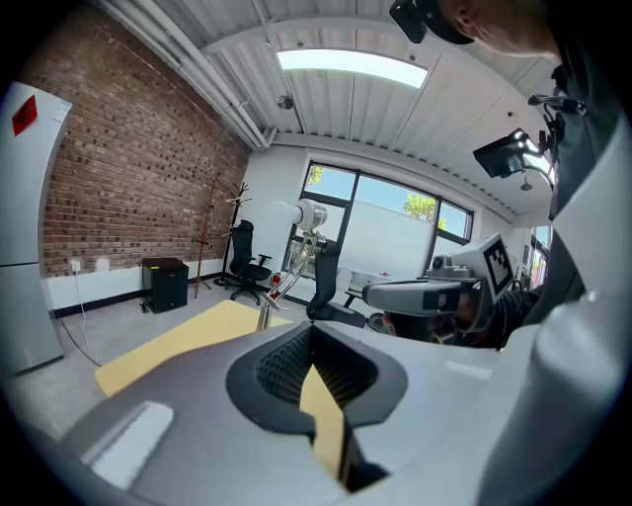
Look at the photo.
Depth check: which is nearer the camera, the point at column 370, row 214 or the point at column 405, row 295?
The point at column 405, row 295 is nearer.
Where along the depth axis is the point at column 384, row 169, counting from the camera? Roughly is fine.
About 2.2 m.
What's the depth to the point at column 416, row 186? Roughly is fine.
The point at column 416, row 186 sits about 2.4 m away.
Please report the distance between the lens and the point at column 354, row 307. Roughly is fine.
About 2.4 m from the camera.
